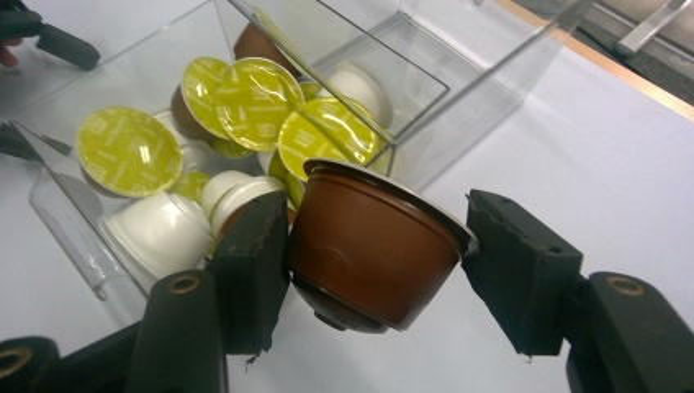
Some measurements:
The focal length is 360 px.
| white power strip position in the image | White power strip not found. |
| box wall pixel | (344,99) |
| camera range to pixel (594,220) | 10.6 inches. |
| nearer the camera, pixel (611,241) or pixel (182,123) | Pixel (182,123). |
